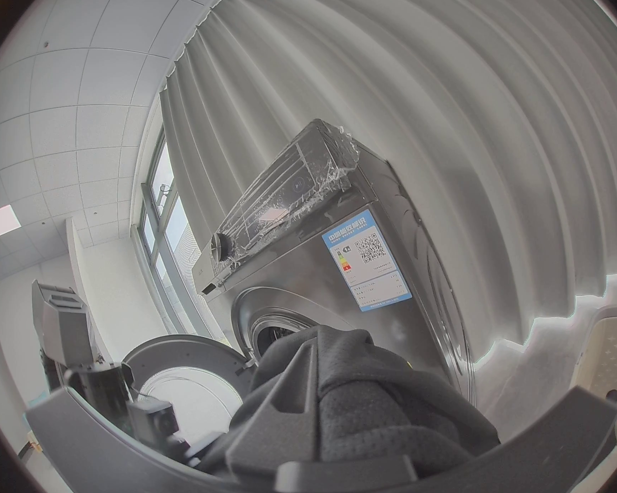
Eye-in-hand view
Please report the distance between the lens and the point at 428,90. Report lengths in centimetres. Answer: The camera is 37.7 cm from the point at 428,90.
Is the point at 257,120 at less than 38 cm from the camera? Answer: no
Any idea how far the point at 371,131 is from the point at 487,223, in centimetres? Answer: approx 46.3 cm
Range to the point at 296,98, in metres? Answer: About 0.643 m from the camera.
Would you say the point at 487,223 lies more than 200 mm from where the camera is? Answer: yes
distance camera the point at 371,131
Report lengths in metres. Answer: Roughly 0.505 m.
